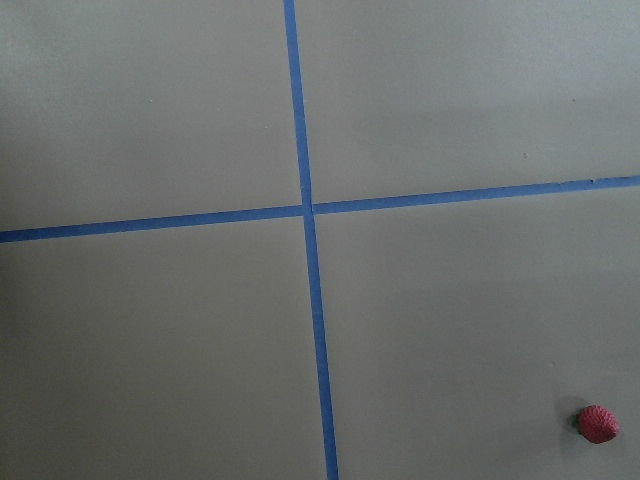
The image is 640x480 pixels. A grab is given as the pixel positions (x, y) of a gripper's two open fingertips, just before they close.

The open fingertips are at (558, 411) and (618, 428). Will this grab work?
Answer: Yes

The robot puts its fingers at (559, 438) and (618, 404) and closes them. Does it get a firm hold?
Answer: Yes

